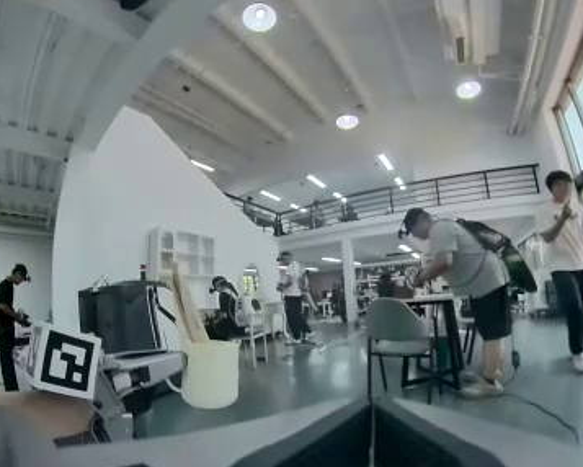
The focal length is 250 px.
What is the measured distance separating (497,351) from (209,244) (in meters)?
4.130

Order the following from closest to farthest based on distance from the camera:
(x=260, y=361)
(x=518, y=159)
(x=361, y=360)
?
(x=361, y=360) < (x=260, y=361) < (x=518, y=159)

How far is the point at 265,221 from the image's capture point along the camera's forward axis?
7.503 metres

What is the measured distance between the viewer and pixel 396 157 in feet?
21.701

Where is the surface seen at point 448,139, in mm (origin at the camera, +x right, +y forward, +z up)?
(3974, 5606, 2711)

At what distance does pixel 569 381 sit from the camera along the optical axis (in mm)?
841

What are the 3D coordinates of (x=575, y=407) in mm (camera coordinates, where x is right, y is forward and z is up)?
(1598, 574, -1025)

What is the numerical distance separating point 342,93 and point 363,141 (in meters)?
1.467

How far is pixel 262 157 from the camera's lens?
8796 millimetres

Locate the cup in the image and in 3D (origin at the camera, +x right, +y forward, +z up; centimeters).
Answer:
(206,371), at (-13.8, 34.8, -19.7)

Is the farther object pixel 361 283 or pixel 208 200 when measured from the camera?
pixel 361 283

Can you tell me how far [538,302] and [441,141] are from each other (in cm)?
482.9

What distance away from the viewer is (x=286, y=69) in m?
5.887

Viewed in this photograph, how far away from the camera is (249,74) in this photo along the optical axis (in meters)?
6.046

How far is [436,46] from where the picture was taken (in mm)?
4172

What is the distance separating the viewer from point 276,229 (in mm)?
7378

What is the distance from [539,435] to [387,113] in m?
7.671

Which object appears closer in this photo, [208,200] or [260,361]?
[260,361]
